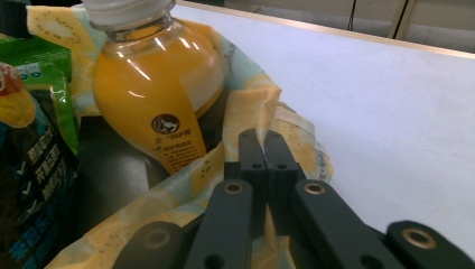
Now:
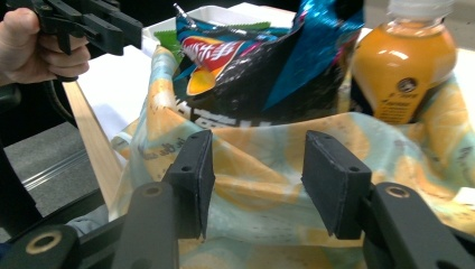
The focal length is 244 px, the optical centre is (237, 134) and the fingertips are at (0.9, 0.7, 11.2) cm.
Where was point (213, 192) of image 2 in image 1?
out of view
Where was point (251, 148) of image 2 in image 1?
out of view
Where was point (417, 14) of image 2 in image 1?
[129, 18]
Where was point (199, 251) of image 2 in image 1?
out of view
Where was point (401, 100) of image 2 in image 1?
[176, 141]
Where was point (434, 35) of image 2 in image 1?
[168, 42]
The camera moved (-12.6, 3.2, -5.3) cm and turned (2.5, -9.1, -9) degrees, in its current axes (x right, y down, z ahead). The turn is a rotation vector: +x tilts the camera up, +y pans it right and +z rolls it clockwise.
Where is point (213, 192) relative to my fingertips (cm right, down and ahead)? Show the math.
Match in image 1: out of view, so can't triangulate
Depth by eye ≈ 13.8 cm
Right of the camera = (x − centre x) × depth ÷ focal length = (213 − 237) × 13.8 ÷ 244 = -1.4 cm
Down from the camera = (y − centre y) × depth ÷ focal length = (192 − 134) × 13.8 ÷ 244 = 3.3 cm
Offset = (right, down, depth) − fingertips = (-1.4, 3.3, 13.8) − (0.9, 0.7, 11.2) = (-2.3, 2.6, 2.6) cm
Between the fingers? no
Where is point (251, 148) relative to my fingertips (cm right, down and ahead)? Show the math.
Match in image 1: out of view, so can't triangulate
Depth by eye ≈ 15.4 cm
Right of the camera = (x − centre x) × depth ÷ focal length = (251 − 237) × 15.4 ÷ 244 = 0.9 cm
Down from the camera = (y − centre y) × depth ÷ focal length = (148 − 134) × 15.4 ÷ 244 = 0.9 cm
Offset = (right, down, depth) − fingertips = (0.9, 0.9, 15.4) − (0.9, 0.7, 11.2) = (0.0, 0.2, 4.2) cm
Between the fingers? no
